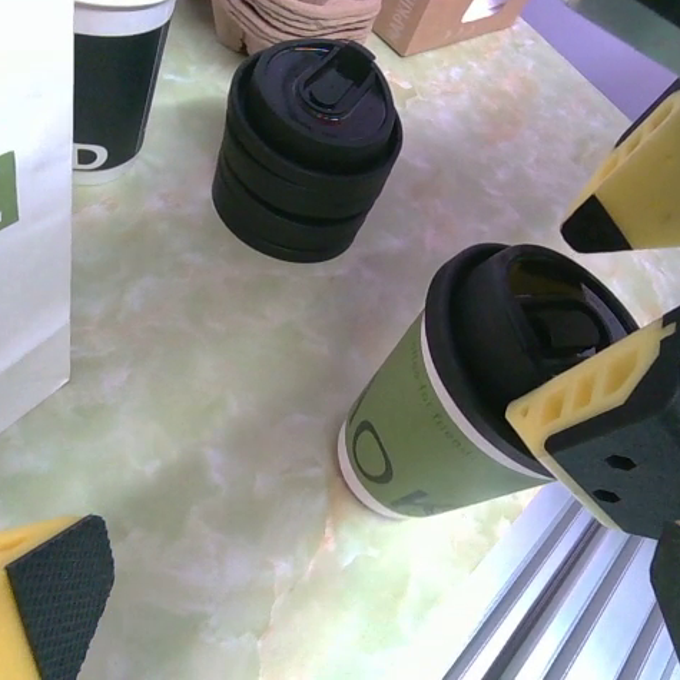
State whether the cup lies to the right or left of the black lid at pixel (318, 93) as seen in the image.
Right
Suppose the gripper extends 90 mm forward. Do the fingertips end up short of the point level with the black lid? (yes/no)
Yes
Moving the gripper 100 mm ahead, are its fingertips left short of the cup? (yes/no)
No
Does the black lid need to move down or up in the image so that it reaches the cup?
Down
